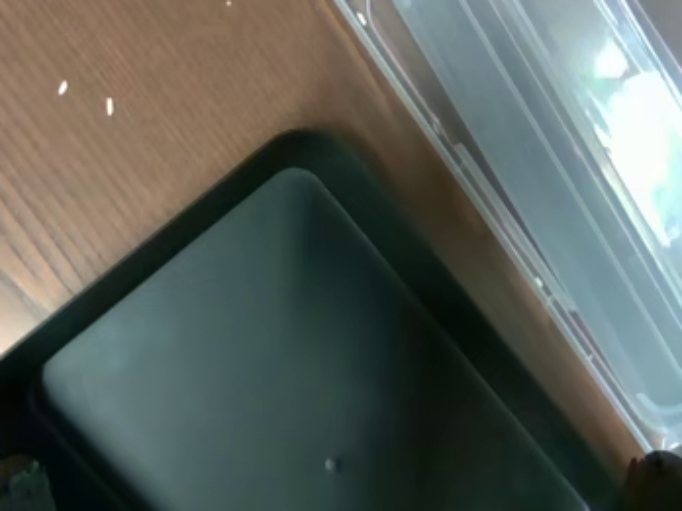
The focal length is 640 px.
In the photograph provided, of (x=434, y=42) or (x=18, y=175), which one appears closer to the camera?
(x=18, y=175)

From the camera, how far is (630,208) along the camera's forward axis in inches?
9.25

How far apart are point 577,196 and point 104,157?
20.9 centimetres

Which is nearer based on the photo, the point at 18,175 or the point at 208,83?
the point at 18,175

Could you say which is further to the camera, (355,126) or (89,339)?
(355,126)

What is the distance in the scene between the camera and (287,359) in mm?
301

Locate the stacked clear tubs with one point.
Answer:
(645, 165)

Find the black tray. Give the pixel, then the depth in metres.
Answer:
[291,398], 0.301 metres

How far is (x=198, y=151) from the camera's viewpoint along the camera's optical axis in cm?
30.2

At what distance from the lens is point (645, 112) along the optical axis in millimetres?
355

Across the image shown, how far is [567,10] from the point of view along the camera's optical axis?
349 millimetres

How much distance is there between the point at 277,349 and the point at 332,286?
4.0 centimetres

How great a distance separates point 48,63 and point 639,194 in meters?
0.31

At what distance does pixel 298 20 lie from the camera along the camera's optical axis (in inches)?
12.43

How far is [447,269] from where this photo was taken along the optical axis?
32.2 centimetres

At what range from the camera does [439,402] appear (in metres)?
0.32

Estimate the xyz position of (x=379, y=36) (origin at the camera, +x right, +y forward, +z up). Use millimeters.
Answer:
(19, 322, 111)

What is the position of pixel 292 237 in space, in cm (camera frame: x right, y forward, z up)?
(-2.3, 30.5, 0.8)

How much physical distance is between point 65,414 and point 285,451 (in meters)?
0.10
